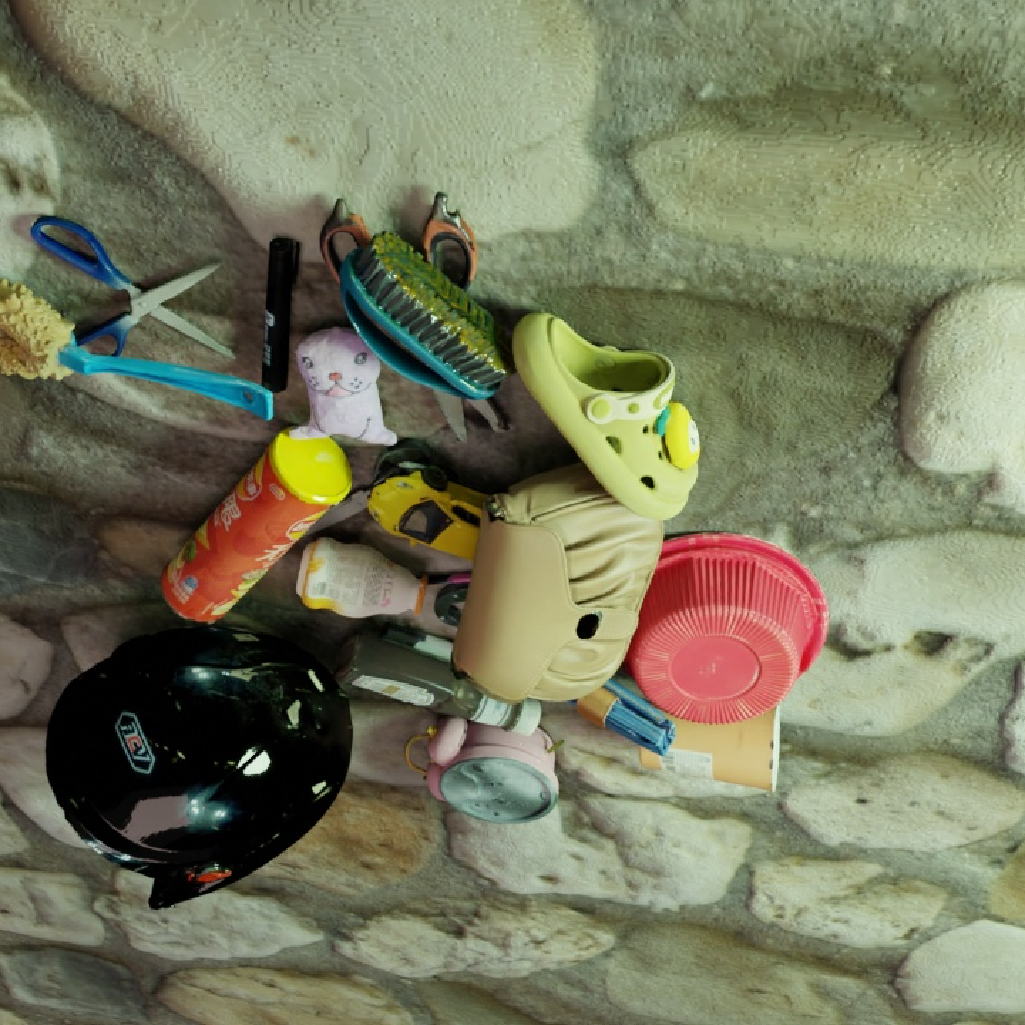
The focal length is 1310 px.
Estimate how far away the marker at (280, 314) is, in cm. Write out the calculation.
Opposite edges: (285, 237), (275, 393)
Actual size across the view: about 11.5 cm
Size in the image = sqrt((285 - 275)^2 + (393 - 237)^2) = 156 px
Depth = focal length * actual size / size in the image = 1310 * 11.5 / 156 = 96.6 cm
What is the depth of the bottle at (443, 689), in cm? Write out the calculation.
Opposite edges: (343, 650), (541, 708)
Actual size across the view: about 19.3 cm
Size in the image = sqrt((541 - 343)^2 + (708 - 650)^2) = 206 px
Depth = focal length * actual size / size in the image = 1310 * 19.3 / 206 = 122.7 cm
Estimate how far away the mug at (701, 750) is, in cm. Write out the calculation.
Opposite edges: (639, 751), (780, 750)
Actual size across the view: about 12.9 cm
Size in the image = sqrt((780 - 639)^2 + (751 - 750)^2) = 141 px
Depth = focal length * actual size / size in the image = 1310 * 12.9 / 141 = 119.9 cm
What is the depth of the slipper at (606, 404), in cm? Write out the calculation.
Opposite edges: (529, 312), (680, 511)
Actual size across the view: about 17.7 cm
Size in the image = sqrt((680 - 529)^2 + (511 - 312)^2) = 250 px
Depth = focal length * actual size / size in the image = 1310 * 17.7 / 250 = 92.7 cm
